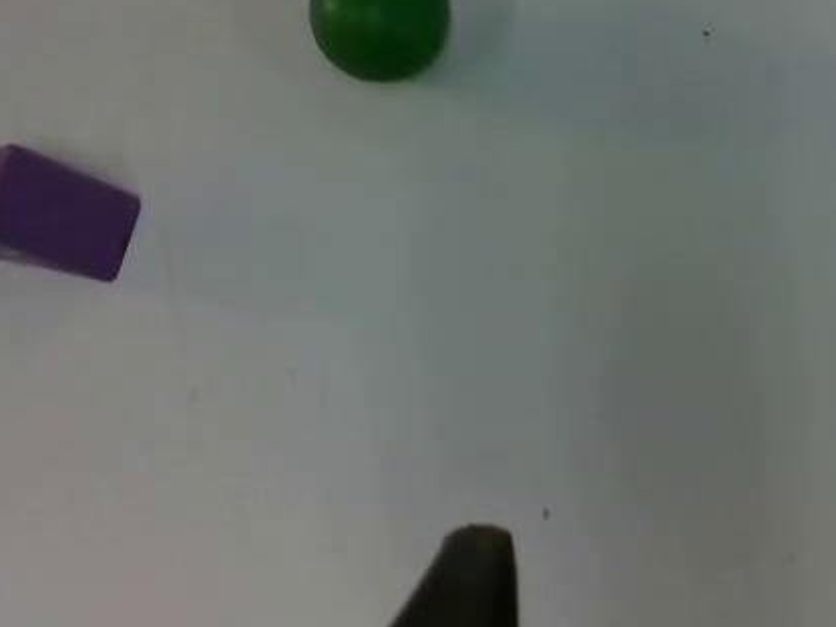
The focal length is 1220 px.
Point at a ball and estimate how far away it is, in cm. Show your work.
Position in the image: (382, 7)
Endpoints: (308, 10), (449, 10)
Span in pixels = 449 - 308 = 141 px
Actual span: about 4.4 cm
Distance = focal length * actual span / span in pixels = 1220 * 4.4 / 141 = 38.1 cm
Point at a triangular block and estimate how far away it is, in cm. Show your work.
Position in the image: (41, 218)
Endpoints: (28, 263), (54, 160)
Span in pixels = sqrt((54 - 28)^2 + (263 - 160)^2) = 106 px
Actual span: about 3.2 cm
Distance = focal length * actual span / span in pixels = 1220 * 3.2 / 106 = 36.8 cm
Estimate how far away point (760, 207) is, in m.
0.397
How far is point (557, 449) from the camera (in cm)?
37.2
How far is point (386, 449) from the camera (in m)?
0.371
